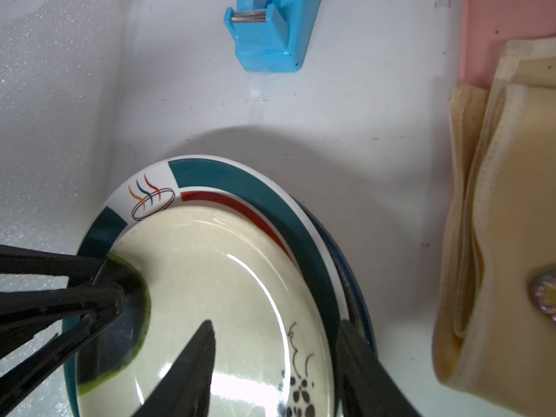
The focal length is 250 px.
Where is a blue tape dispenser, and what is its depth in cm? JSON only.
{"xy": [271, 21], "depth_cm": 15.0}
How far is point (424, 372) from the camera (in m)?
0.13
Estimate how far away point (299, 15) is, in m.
0.17
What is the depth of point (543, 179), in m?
0.11
